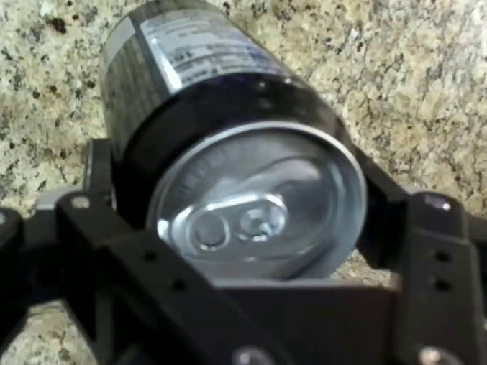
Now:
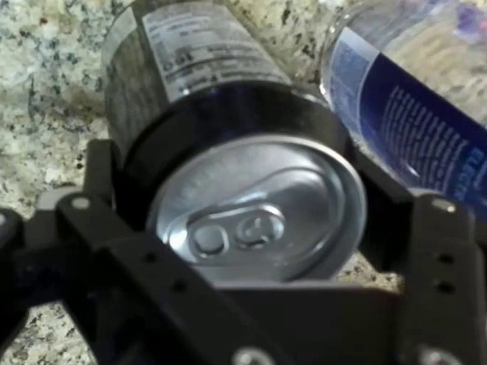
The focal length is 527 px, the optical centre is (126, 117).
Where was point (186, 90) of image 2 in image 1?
moved
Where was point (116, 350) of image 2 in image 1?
on the gripper
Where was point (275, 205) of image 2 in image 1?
moved
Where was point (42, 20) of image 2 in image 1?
out of view
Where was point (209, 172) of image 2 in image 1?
moved
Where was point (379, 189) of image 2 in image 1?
on the gripper
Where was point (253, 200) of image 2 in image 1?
moved
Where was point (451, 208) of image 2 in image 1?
on the gripper
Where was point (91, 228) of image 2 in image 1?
on the gripper
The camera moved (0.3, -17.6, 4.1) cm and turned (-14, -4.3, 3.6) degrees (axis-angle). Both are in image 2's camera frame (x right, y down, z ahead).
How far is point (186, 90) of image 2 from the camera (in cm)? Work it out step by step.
In image 1: it moved, so can't triangulate
Depth ~ 13.8 cm
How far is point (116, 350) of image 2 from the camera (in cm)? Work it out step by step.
In image 1: it moves with the camera, so can't triangulate
Depth ~ 10.1 cm
